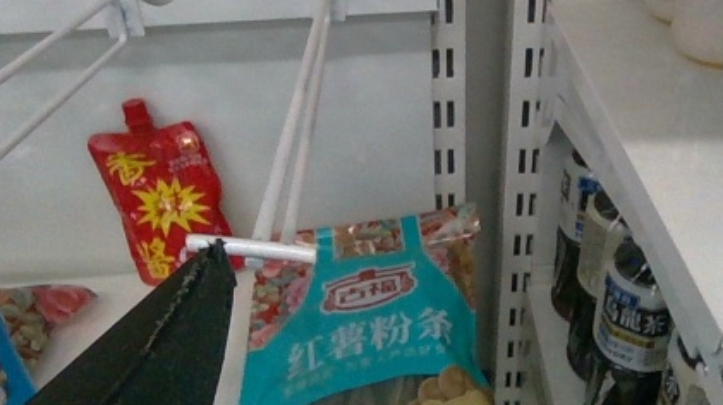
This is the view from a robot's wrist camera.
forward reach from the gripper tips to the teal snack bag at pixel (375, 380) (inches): 9
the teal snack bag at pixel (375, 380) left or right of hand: left
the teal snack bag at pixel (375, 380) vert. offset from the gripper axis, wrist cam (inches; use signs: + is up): -12
